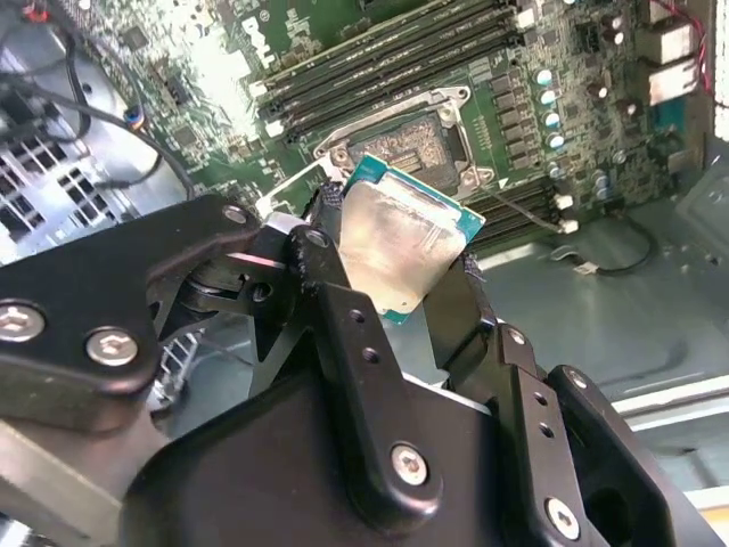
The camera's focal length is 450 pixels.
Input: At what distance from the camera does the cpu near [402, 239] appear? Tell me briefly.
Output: Maybe 14.5 cm.
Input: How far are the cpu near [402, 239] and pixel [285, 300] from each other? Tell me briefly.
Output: 5.1 cm
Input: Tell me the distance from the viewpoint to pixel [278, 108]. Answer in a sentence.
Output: The camera is 26.4 cm from pixel [278, 108].
